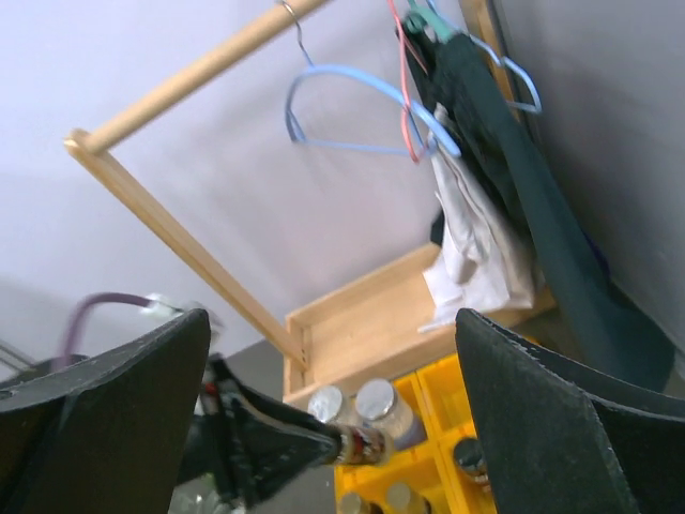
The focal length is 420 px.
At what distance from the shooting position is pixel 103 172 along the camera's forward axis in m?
0.56

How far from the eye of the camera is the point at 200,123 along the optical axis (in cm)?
71.6

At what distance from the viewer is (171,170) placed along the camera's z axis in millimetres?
762

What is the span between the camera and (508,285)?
0.58m

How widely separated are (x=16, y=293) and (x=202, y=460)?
2.720 ft

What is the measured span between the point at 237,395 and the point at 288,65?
55.5 cm

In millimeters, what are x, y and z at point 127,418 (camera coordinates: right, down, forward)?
(-47, 34, 90)

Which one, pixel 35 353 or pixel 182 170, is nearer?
pixel 182 170

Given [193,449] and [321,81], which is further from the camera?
[321,81]

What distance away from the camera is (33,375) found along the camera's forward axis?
0.998ft

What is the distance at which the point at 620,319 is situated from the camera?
0.49 metres

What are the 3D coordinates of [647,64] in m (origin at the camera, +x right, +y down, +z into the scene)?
(0.290, -0.186, 0.395)

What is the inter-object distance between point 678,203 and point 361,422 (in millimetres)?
467

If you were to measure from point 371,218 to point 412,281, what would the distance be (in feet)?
0.52

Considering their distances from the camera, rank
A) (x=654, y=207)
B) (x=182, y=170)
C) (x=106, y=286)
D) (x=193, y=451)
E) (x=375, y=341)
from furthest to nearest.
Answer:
(x=106, y=286) > (x=375, y=341) > (x=182, y=170) > (x=654, y=207) > (x=193, y=451)

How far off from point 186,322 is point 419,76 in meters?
0.55

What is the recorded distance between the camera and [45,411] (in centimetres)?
6.5

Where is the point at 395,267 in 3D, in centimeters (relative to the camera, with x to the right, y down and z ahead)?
(11.2, 1.4, 89.1)

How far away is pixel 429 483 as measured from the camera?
0.57 meters

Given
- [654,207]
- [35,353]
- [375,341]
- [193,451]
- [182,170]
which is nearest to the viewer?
[193,451]

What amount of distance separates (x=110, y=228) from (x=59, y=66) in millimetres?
295

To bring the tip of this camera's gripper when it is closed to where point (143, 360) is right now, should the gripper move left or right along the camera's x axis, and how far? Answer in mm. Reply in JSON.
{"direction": "left", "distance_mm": 43}

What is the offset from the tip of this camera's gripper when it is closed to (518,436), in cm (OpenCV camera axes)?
(4.5, 2.1, -5.1)

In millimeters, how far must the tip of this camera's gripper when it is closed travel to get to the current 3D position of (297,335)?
788

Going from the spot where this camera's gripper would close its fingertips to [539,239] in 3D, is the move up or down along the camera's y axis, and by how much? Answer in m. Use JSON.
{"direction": "up", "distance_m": 0.041}

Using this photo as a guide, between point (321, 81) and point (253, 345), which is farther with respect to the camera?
point (253, 345)

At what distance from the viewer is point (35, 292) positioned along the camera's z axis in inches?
34.94
